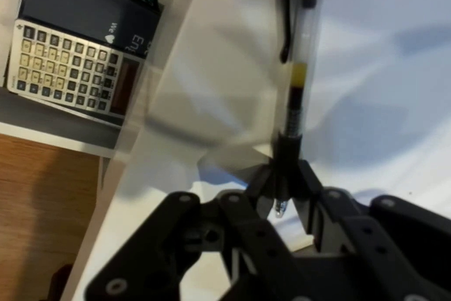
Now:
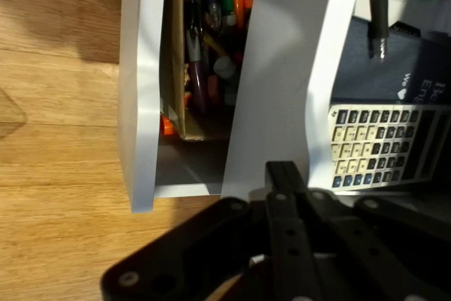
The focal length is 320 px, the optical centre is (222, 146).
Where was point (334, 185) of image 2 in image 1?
[30, 90]
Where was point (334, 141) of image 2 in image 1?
[23, 51]
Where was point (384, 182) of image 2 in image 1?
[90, 107]
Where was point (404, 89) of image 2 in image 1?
[111, 35]
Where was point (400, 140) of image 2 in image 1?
[102, 75]
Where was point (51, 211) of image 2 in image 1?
out of view
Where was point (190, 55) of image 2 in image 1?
out of view
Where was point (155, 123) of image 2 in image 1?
out of view
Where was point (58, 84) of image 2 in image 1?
out of view
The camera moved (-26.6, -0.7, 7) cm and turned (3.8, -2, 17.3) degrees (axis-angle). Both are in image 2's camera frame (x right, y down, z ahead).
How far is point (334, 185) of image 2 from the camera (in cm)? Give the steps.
Same point in image 1: (30, 90)
Lens distortion: small
Corrected for the turn = (30, 90) rotated by (-3.8, 2, -17.3) degrees = (41, 169)
Disparity in x = 41 - 334 = -293 px
Pixels from centre = 41 - 222 = -181 px
Depth = (focal length * move right - pixels from centre * move ahead) / disparity = (320 * (-26.6) - (-181) * 7) / (-293) = (-8512 - (-1267)) / (-293) = -7245 / (-293) = 24.7 cm
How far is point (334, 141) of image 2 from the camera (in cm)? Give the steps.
Same point in image 1: (23, 51)
Lens distortion: small
Corrected for the turn = (23, 51) rotated by (-3.8, 2, -17.3) degrees = (25, 134)
Disparity in x = 25 - 334 = -309 px
Pixels from centre = 25 - 222 = -197 px
Depth = (focal length * move right - pixels from centre * move ahead) / disparity = (320 * (-26.6) - (-197) * 7) / (-309) = (-8512 - (-1379)) / (-309) = -7133 / (-309) = 23.1 cm
